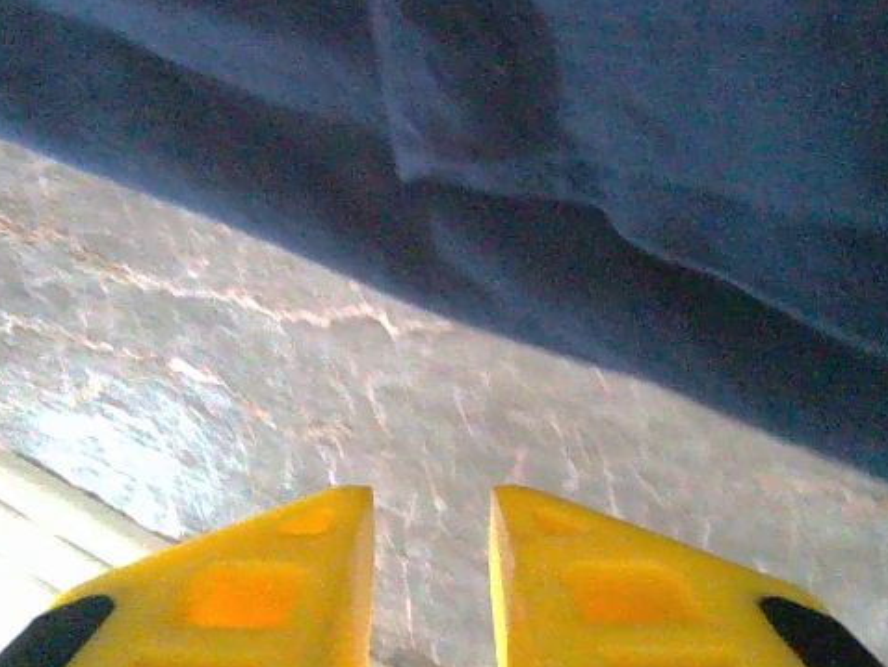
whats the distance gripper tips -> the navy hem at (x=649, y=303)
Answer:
6.3 centimetres.
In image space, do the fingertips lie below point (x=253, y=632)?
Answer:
No.
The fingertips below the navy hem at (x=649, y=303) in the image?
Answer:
Yes.
